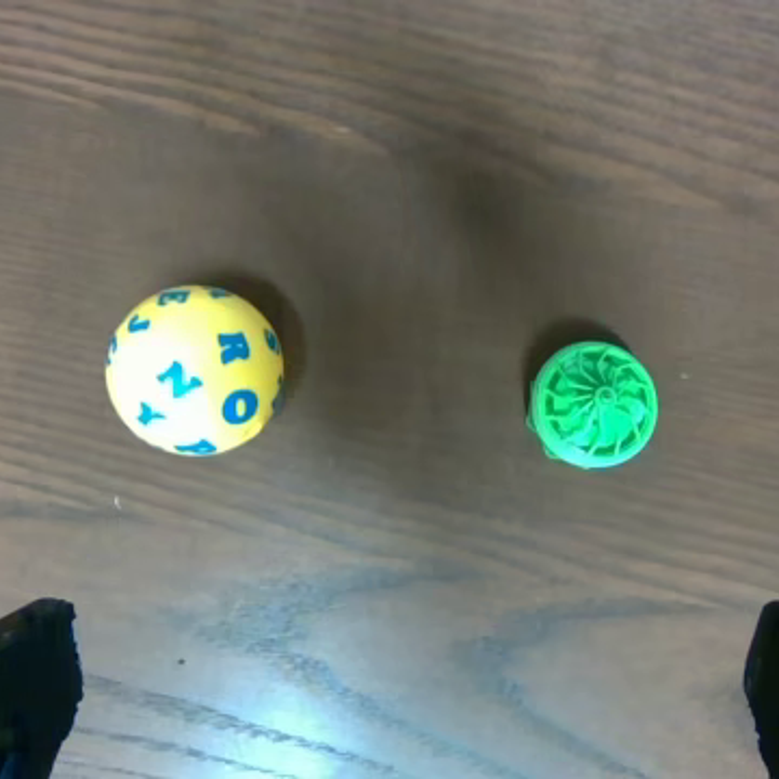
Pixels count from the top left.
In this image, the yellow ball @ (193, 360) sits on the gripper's left.
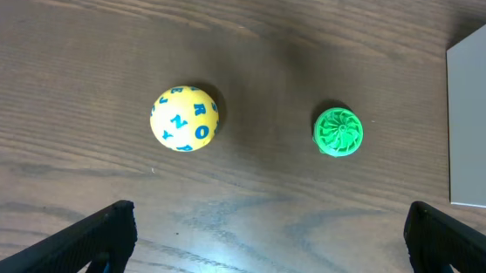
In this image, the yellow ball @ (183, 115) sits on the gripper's left.
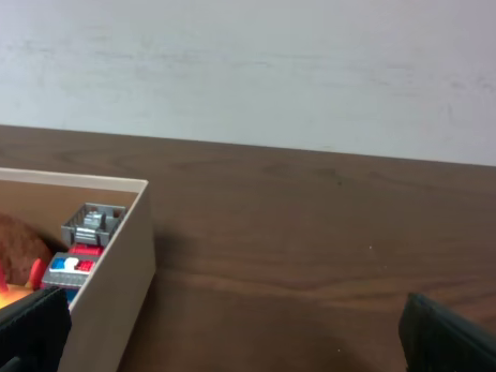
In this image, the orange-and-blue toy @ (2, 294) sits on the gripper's left.
